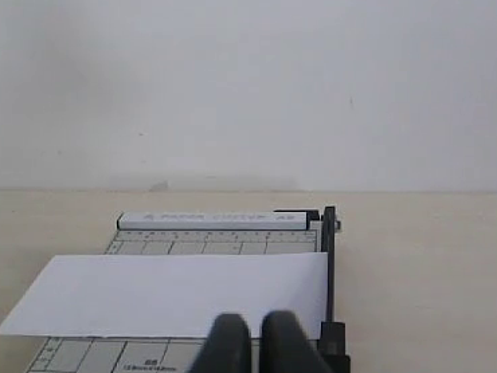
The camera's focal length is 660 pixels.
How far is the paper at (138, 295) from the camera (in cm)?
47.8
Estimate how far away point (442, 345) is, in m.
0.46
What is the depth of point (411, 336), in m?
0.47
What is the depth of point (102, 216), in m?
0.68
